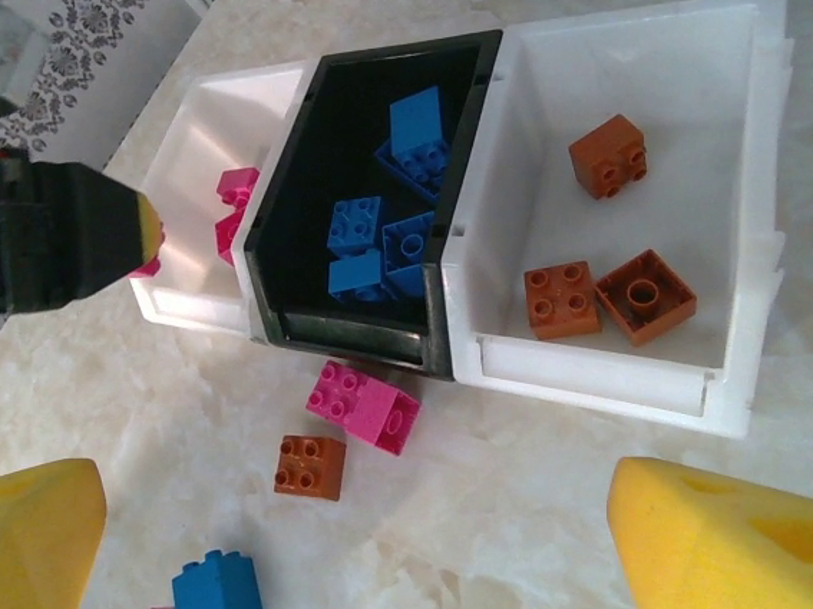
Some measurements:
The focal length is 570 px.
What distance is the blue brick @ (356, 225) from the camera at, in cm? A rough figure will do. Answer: 33 cm
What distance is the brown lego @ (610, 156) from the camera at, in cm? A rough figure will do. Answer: 29 cm
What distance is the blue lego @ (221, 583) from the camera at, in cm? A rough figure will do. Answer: 29 cm
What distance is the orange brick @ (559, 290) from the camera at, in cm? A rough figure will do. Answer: 28 cm
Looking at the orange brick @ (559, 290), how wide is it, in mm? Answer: 31 mm
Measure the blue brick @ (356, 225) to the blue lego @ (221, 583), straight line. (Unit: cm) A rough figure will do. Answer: 21 cm
